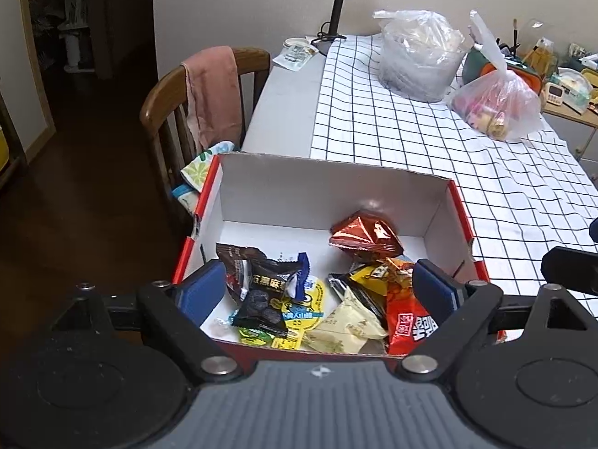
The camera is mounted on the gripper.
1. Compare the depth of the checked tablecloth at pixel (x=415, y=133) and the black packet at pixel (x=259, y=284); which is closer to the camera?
Pretty sure it's the black packet.
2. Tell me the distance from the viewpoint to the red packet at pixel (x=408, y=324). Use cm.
Somewhere near 28.4 centimeters.
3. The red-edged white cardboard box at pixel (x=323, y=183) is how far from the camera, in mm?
That's 397 millimeters.
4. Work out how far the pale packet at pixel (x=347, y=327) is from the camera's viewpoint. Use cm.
29.3 centimeters or so.
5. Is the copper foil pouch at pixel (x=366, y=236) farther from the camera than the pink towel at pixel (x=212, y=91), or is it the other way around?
The pink towel is the more distant one.
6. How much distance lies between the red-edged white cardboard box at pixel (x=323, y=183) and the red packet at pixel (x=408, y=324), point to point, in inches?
Somewhere around 7.3 inches.
